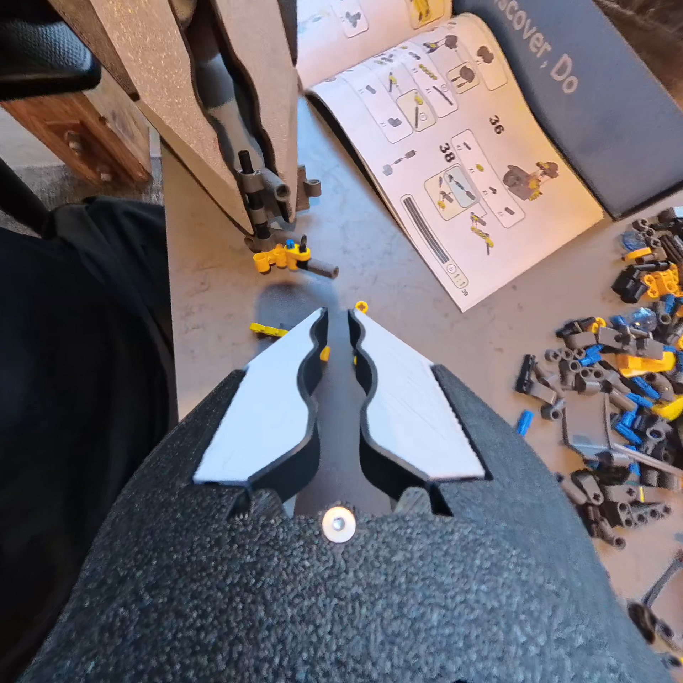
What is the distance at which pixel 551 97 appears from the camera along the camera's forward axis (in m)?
0.188

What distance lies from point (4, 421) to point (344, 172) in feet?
0.768

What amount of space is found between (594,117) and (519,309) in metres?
0.124

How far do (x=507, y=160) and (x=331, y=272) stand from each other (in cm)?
15.3

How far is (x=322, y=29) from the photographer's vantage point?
18.6 cm

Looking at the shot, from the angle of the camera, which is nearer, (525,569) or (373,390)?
(525,569)

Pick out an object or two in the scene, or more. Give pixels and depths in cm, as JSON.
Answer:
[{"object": "smooth paper booklet", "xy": [462, 155], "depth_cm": 19.0}, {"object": "shiny metal screw", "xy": [338, 524], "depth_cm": 5.4}]

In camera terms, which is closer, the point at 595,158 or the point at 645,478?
the point at 645,478

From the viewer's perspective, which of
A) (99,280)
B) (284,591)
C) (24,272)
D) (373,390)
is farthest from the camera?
(99,280)

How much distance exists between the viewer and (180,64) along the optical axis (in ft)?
0.366

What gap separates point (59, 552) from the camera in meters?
0.167

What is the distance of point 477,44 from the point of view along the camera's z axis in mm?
192

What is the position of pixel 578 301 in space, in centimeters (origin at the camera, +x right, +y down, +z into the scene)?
(15.4, -2.6, 18.6)

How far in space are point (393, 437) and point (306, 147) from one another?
0.196m

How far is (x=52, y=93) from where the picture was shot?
218 millimetres

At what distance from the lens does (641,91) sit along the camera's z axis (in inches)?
6.01

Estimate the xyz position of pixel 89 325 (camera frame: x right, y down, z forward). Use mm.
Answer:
(-182, -12, 207)

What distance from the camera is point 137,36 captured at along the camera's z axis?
4.10 inches
